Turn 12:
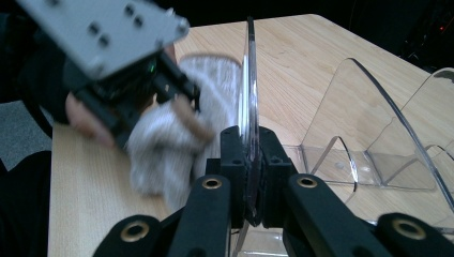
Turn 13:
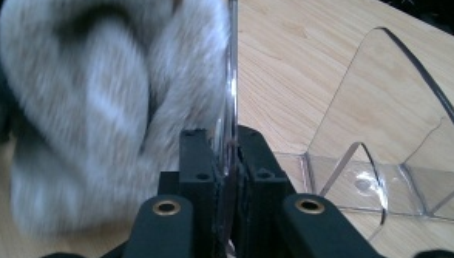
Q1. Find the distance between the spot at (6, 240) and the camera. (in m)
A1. 0.192 m

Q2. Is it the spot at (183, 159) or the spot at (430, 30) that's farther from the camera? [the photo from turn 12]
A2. The spot at (430, 30)

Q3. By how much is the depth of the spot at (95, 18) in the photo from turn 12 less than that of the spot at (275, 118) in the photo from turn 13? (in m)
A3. 0.191 m

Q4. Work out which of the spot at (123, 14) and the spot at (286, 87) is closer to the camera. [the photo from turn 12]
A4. The spot at (123, 14)

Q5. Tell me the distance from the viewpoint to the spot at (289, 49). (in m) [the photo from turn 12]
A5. 0.455 m

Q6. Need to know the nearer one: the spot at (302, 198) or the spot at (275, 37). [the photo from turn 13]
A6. The spot at (302, 198)

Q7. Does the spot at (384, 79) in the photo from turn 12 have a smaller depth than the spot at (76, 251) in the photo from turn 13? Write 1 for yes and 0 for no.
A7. 0

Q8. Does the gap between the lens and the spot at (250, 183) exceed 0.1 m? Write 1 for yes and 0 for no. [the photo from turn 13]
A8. 0

